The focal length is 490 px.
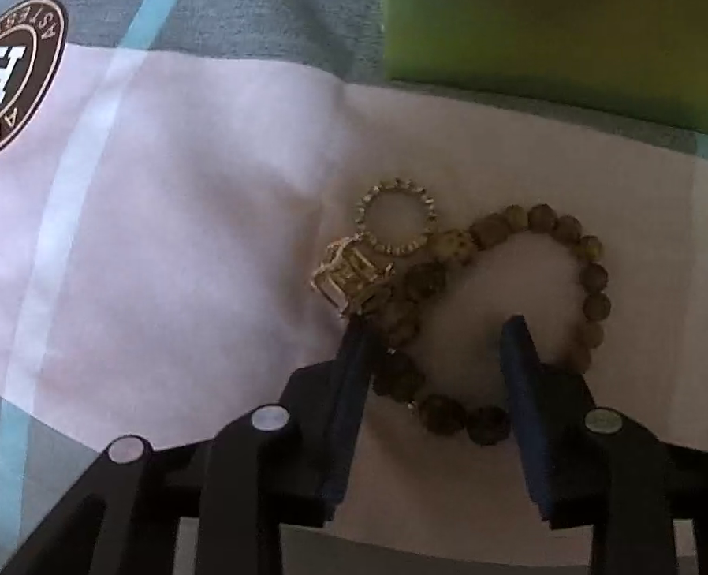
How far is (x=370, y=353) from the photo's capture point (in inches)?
4.37

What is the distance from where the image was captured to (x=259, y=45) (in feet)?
0.467

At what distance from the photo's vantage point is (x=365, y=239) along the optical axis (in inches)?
4.93

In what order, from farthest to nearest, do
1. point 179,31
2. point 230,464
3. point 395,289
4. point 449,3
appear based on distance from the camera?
1. point 179,31
2. point 395,289
3. point 449,3
4. point 230,464

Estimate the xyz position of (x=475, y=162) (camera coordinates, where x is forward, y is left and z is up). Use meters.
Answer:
(0.131, -0.034, 0.035)

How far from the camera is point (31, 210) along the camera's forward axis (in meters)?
0.143

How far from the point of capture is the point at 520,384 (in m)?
0.094

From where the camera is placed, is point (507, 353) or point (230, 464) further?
point (507, 353)

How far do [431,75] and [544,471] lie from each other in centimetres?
11.0

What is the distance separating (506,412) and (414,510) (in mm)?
37

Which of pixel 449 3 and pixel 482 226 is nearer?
pixel 449 3

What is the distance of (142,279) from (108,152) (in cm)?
4.5

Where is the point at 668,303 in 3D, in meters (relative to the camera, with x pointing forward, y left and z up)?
(0.121, -0.091, -0.008)

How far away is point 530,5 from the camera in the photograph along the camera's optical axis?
9.1 cm

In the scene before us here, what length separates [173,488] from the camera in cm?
7.7

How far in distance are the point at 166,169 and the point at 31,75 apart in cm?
8.9

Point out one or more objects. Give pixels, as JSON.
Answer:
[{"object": "brown bead bracelet", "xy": [584, 274]}]

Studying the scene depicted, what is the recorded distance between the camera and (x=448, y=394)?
4.87 inches
